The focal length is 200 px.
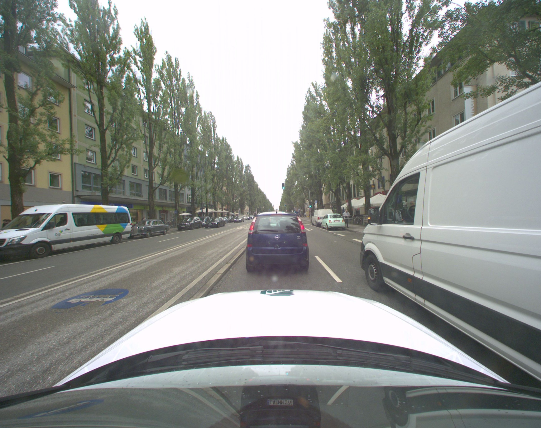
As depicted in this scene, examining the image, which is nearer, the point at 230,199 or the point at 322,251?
the point at 322,251

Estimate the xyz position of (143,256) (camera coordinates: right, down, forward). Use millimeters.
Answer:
(-4857, 1589, 7518)

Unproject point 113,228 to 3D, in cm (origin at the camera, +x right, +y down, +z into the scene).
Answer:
(-1063, 100, 1339)

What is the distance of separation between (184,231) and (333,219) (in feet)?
57.6

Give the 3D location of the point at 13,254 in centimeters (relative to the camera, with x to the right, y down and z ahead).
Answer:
(-1100, 175, 853)

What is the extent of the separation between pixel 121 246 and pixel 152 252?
4.79 meters

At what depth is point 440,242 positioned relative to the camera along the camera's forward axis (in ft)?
7.50

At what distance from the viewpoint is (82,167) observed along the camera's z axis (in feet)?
76.1

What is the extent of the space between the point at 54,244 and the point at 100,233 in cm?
255

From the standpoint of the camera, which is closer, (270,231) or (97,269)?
(270,231)

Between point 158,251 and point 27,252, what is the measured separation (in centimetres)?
592

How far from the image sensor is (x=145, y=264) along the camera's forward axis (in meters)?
6.07

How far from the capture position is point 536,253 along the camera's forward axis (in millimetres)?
1444

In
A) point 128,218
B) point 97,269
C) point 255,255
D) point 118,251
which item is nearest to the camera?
point 255,255

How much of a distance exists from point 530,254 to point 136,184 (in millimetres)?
39754

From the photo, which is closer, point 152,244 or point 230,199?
point 152,244

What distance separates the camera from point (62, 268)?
22.1 feet

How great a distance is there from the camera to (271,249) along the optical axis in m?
5.00

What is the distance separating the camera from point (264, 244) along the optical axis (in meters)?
5.06

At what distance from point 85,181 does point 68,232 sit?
21.3m

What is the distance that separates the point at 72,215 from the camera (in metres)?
10.8

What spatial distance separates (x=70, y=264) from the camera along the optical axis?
7336mm

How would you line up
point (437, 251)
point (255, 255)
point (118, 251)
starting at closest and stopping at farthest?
1. point (437, 251)
2. point (255, 255)
3. point (118, 251)
